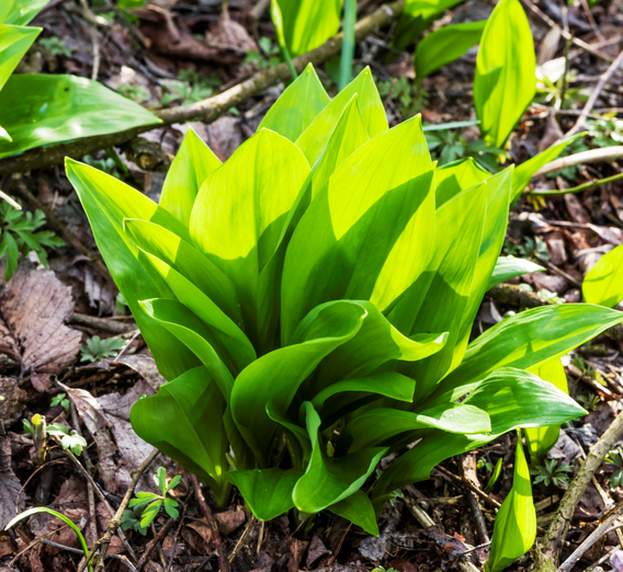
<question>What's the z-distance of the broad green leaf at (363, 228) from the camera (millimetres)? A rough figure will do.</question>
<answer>369 millimeters</answer>
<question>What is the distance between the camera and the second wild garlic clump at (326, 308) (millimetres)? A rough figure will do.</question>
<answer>358 millimeters</answer>
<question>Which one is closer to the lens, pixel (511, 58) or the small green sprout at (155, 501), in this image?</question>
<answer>The small green sprout at (155, 501)</answer>
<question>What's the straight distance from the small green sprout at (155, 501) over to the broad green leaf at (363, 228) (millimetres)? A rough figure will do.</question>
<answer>206 millimeters</answer>
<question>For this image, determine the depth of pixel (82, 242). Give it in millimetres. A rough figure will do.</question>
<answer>629 millimeters</answer>
